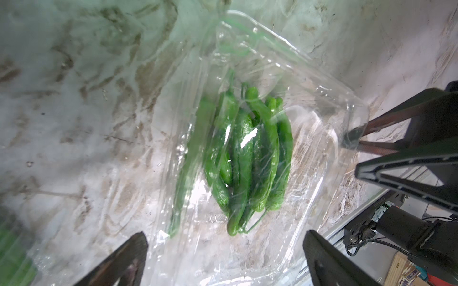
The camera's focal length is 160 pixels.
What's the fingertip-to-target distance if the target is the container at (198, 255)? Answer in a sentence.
The gap from the gripper tips to the container at (198, 255) is around 11.8 centimeters.
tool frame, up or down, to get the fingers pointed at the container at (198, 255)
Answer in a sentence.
In the gripper's own frame, pointing straight at the container at (198, 255) requires the gripper to move down.
